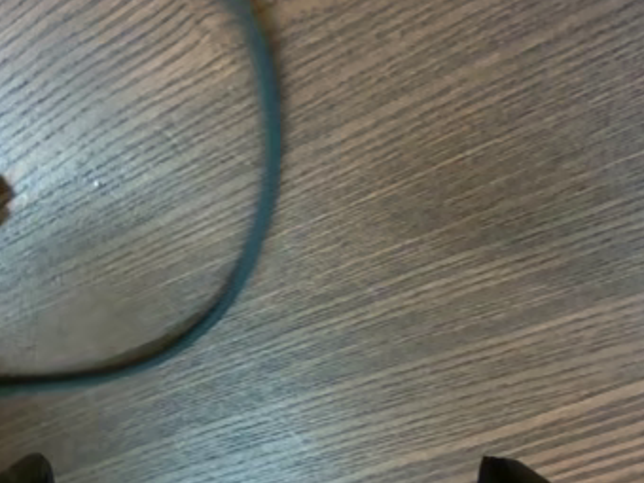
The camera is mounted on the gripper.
**Tell me how far into the scene the spot at pixel (199, 184) sits, measured from the camera.**
161 mm

**What's the z-distance of the spot at pixel (519, 413) from the camera?**
174 mm

**What's the range from the camera to the spot at pixel (169, 178)?**
161 mm

**Looking at this photo, what's the depth of the spot at pixel (567, 65)?**
143 mm

**Which is nearest the camera out of the spot at pixel (178, 480) and the spot at pixel (404, 247)?**
the spot at pixel (404, 247)

**Could you estimate how far the spot at pixel (518, 271) is from the camera?**
160 mm

**Please compute the straight-line distance between the spot at pixel (178, 480) and the spot at pixel (518, 271).**
124 mm

